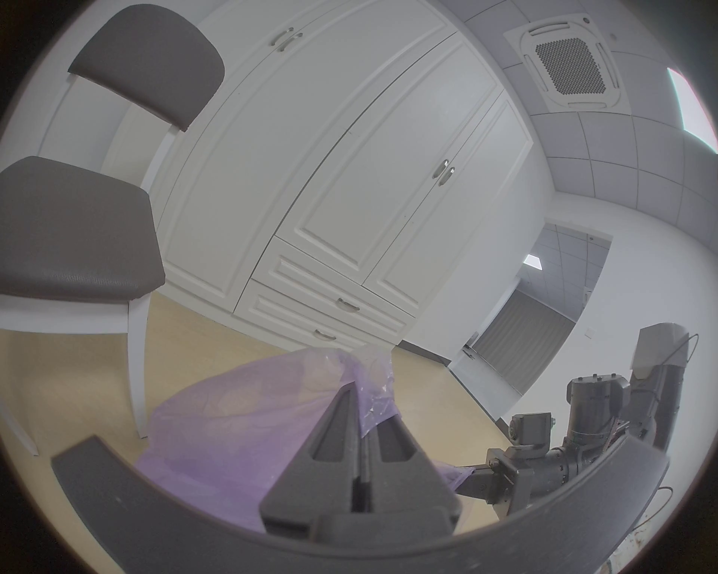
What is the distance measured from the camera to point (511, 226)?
66.75 inches

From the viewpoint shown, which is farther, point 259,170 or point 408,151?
point 408,151

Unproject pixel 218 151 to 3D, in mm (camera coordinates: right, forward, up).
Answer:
(-448, 451, 437)

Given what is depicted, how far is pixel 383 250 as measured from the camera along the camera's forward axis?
78.1 cm

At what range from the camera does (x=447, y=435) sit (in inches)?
36.80

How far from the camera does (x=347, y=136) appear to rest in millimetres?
555

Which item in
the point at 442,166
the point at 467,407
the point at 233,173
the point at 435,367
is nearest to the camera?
the point at 233,173

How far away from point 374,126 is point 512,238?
2.06 meters

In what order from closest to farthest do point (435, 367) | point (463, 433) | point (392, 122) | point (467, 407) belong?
point (392, 122), point (463, 433), point (467, 407), point (435, 367)

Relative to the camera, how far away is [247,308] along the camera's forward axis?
0.70 metres

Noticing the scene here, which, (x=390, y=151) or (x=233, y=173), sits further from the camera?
(x=390, y=151)

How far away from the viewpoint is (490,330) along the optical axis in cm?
559.4

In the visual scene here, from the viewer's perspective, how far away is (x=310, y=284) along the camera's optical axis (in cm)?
74.0

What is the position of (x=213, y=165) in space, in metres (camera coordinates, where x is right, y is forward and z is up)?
(-0.468, 0.465, 0.393)

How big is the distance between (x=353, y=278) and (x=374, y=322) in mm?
259

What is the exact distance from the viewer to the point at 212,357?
0.55 metres

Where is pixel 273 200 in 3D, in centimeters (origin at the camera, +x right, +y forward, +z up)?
(-28.4, 57.8, 29.2)

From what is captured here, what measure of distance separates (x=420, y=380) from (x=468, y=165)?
1519mm

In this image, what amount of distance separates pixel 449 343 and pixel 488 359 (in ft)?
15.40

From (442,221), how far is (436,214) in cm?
4.6

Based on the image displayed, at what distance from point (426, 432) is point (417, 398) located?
0.970 ft

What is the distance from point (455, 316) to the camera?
6.443ft

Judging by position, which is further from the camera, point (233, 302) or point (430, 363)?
point (430, 363)
